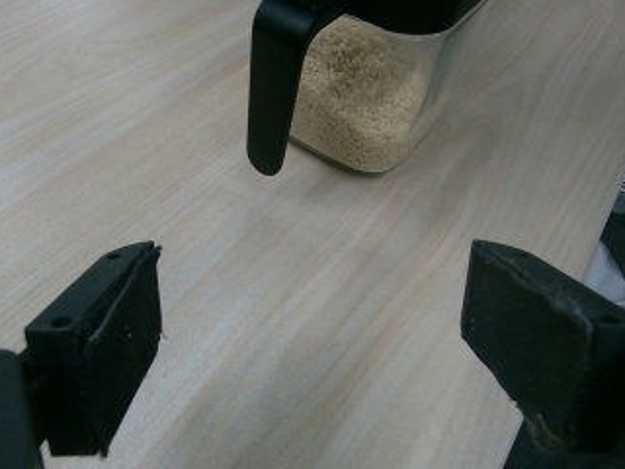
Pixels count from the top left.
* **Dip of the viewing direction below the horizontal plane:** 54 deg
